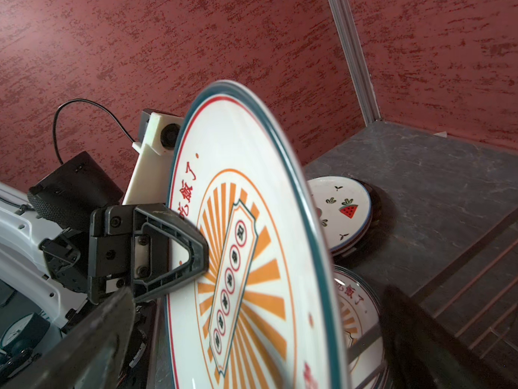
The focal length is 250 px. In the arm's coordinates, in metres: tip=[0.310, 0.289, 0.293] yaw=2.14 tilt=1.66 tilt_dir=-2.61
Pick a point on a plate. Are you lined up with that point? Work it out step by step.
Plate: pixel (255, 326)
Spot straight below the gripper: (256, 312)
Offset right in the picture: about -0.004 m
Offset up in the picture: about 0.001 m
Picture right, in the arm's axes = (cos(yaw), sin(yaw)) = (cos(2.14), sin(2.14)) = (-0.539, 0.842)
Picture up, in the arm's axes = (-sin(yaw), cos(yaw)) = (-0.842, -0.539)
Move = offset right * picture right + offset up * picture up = -0.004 * (-0.539, 0.842) + 0.001 * (-0.842, -0.539) = (0.001, -0.004) m
Goal = tip + move = (0.310, 0.289) + (0.001, -0.004) = (0.311, 0.285) m
Length of the move = sqrt(0.001^2 + (-0.004)^2) = 0.004 m
Lined up (within 0.02 m)? 0.004 < 0.02, so yes
